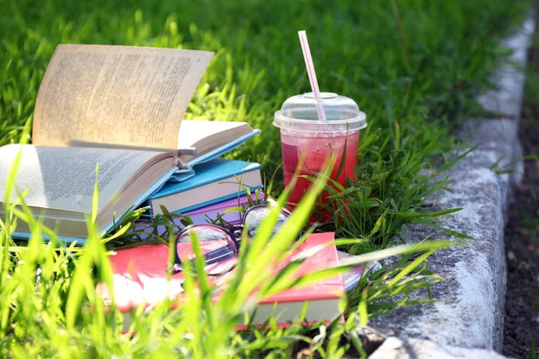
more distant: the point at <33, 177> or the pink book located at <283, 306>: point at <33, 177>
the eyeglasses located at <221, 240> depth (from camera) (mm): 897
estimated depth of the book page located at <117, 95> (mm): 1063
